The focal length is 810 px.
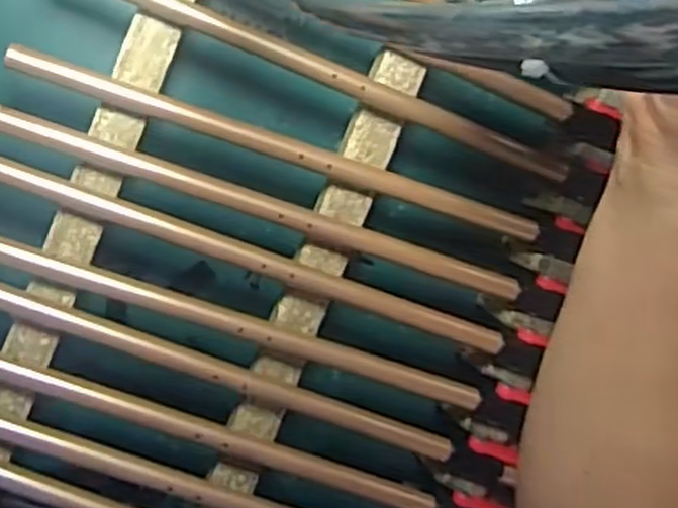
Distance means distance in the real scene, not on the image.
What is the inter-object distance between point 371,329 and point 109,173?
249 millimetres

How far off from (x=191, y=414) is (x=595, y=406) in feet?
0.98

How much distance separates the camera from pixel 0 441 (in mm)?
546

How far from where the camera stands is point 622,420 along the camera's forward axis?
375mm

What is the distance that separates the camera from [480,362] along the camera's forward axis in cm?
62.0

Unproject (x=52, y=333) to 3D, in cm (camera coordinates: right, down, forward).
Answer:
(-19.4, 5.4, 53.7)

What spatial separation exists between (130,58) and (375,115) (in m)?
0.17

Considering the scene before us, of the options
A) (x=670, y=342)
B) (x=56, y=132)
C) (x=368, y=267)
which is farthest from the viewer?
(x=368, y=267)

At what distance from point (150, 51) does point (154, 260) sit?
16.5 cm

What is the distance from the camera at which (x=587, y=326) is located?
37.8 centimetres

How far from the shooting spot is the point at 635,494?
14.79 inches

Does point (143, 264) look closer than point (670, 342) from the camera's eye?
No

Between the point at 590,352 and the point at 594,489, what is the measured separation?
0.06 meters

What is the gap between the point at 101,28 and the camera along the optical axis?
21.48 inches

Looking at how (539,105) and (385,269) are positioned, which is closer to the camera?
(539,105)

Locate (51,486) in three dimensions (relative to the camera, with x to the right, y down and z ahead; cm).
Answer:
(-19.6, 15.6, 55.2)

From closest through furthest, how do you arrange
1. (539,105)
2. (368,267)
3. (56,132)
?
1. (56,132)
2. (539,105)
3. (368,267)

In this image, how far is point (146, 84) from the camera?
19.83 inches

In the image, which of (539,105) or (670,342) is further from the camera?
(539,105)

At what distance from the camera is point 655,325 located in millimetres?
354

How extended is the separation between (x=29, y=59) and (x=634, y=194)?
0.35 m

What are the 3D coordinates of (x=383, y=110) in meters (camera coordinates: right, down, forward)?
(0.028, -0.096, 0.537)

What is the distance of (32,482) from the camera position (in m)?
0.55
